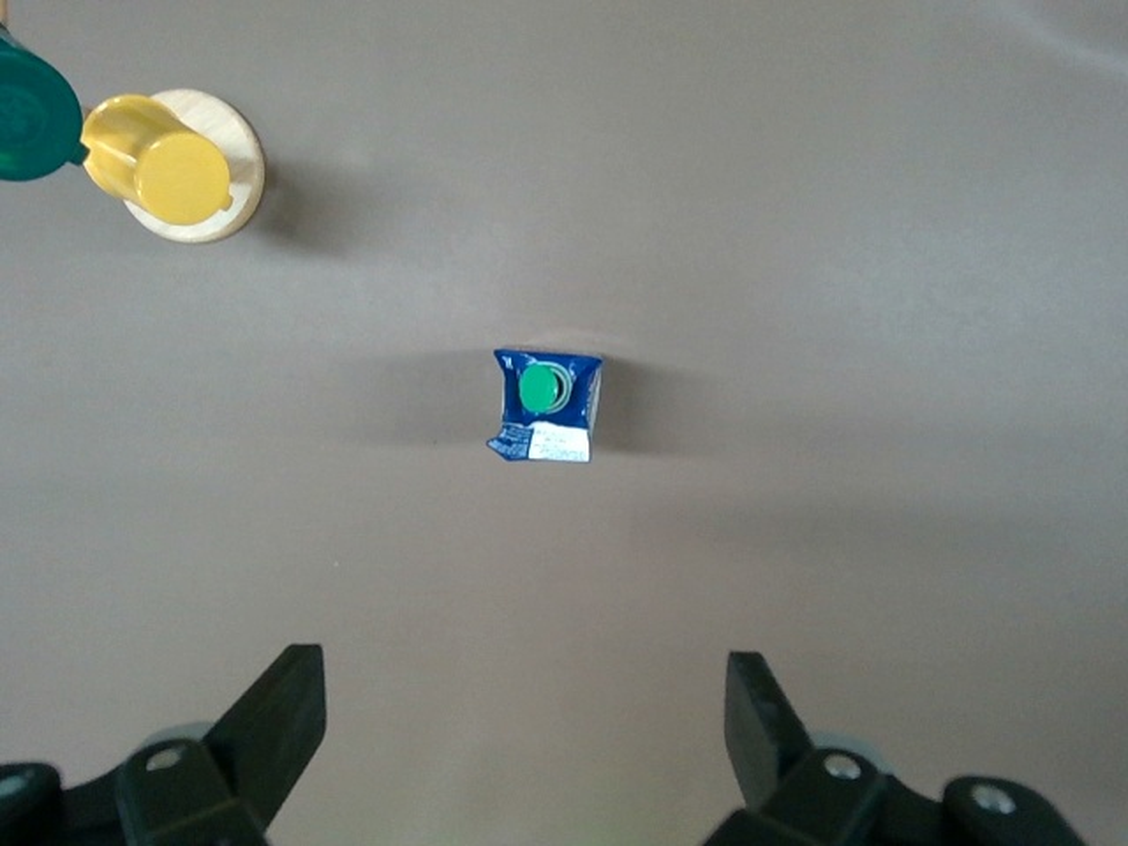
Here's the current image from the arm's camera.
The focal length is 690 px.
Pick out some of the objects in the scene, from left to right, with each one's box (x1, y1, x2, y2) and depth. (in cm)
1. yellow cup: [81, 95, 233, 226]; 45.8 cm
2. blue carton: [488, 349, 603, 462]; 43.5 cm

